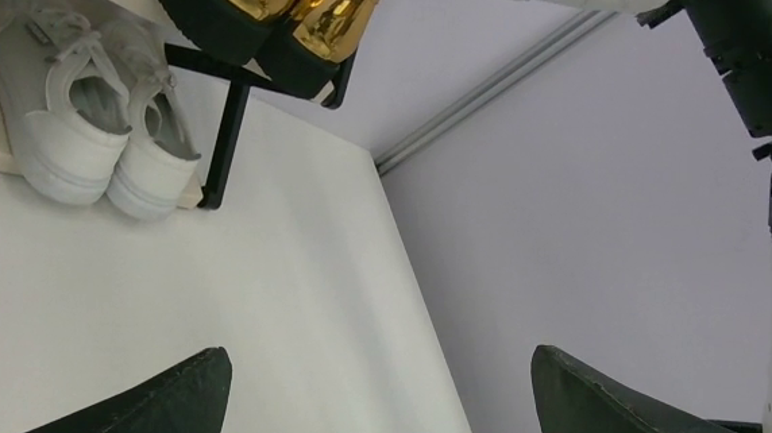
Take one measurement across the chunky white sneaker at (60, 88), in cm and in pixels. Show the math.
Physical size ≈ 9.6 cm
Edges: (3, 109), (115, 70)
Size in pixels = √((115 − 3)² + (109 − 70)²) = 119 px
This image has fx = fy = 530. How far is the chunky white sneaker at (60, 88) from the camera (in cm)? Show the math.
Depth = focal length × physical size ÷ size in pixels = 530 × 9.6 ÷ 119 = 42.8 cm
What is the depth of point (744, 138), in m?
0.745
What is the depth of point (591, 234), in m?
0.856
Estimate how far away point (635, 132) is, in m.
0.828
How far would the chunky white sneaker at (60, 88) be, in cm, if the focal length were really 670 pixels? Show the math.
Depth = focal length × physical size ÷ size in pixels = 670 × 9.6 ÷ 119 = 54.1 cm
